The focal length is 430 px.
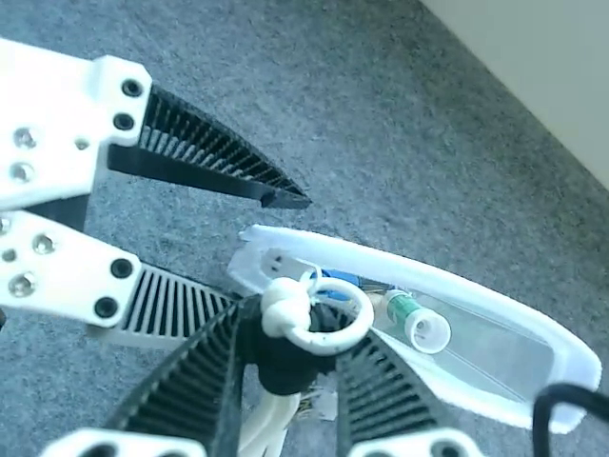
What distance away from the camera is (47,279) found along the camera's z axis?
9.9cm

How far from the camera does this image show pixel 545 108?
0.436 m

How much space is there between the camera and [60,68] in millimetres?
105

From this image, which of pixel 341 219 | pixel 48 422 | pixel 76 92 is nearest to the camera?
pixel 76 92

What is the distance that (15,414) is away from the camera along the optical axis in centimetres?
25.4

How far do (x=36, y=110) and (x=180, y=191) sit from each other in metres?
0.218

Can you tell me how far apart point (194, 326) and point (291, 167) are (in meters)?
0.231

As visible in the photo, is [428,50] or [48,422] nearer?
[48,422]

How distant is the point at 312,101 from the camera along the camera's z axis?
0.368 m

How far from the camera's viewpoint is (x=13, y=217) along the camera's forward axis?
0.315ft

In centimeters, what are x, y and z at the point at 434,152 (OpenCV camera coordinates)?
(10.6, -6.8, 38.4)

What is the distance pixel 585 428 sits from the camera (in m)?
0.334

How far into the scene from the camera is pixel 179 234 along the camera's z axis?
304mm

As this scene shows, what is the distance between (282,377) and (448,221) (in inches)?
11.11

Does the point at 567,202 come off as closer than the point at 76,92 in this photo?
No

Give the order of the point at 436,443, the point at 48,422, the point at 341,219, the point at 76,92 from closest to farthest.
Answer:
1. the point at 436,443
2. the point at 76,92
3. the point at 48,422
4. the point at 341,219

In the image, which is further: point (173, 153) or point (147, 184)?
point (147, 184)

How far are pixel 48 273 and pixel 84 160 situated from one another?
2.8cm

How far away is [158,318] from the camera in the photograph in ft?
0.385

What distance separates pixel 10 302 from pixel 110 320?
0.022 metres

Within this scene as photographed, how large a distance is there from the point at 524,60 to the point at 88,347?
45.1 centimetres

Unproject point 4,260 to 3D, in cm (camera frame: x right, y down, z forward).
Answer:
(-6.9, 0.7, 9.6)

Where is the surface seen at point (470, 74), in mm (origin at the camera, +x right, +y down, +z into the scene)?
(152, -152, 425)
